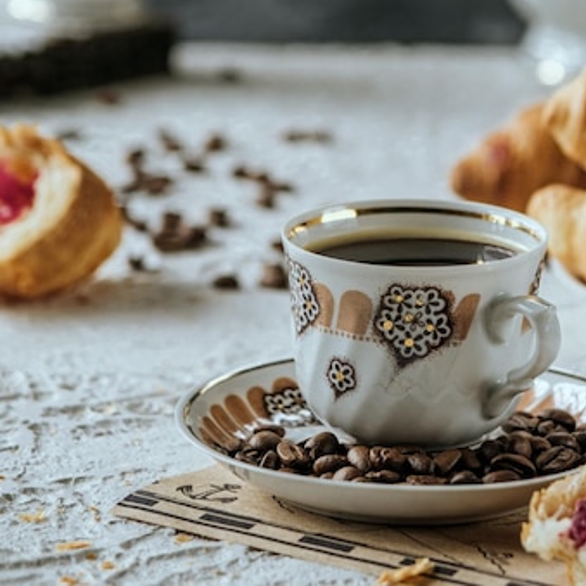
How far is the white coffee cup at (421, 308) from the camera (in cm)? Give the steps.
Edge pixels: (291, 324), (559, 324)
Real span: about 8.1 cm
Apparent span = 559 - 291 = 268 px
Focal length: about 2700 px
Distance = focal length * real span / apparent span = 2700 * 8.1 / 268 = 81.6 cm
